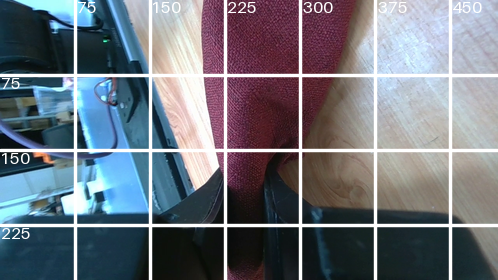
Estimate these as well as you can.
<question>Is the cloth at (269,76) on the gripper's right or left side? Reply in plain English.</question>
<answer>With the gripper as reference, the cloth at (269,76) sits to the right.</answer>
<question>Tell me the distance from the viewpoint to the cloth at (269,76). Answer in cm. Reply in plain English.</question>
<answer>In camera coordinates, the cloth at (269,76) has a depth of 10.3 centimeters.</answer>
